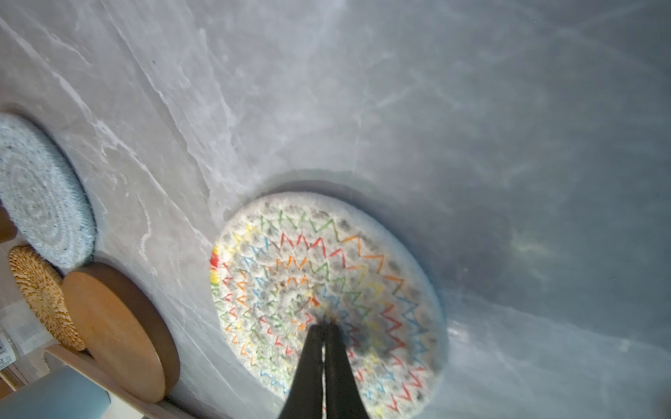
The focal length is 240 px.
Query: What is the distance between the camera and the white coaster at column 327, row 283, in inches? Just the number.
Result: 3.4
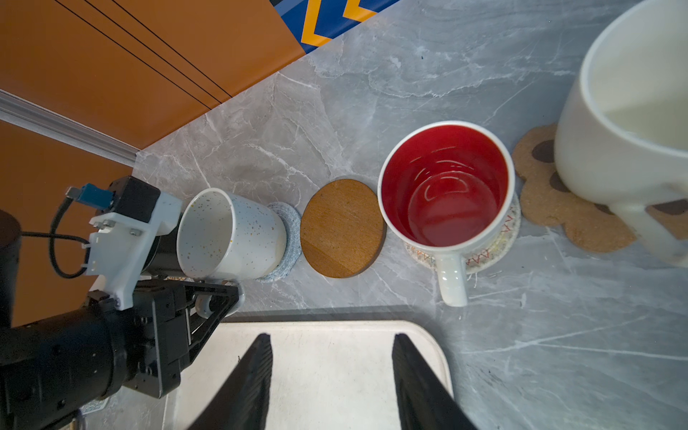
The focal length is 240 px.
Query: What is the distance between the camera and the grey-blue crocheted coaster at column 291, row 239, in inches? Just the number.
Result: 12.3
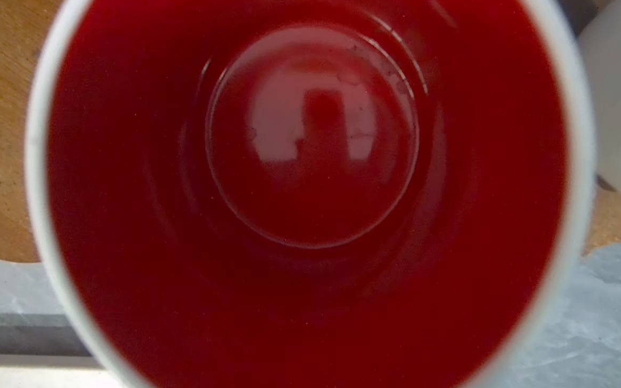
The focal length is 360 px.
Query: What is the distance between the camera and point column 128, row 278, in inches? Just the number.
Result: 2.8
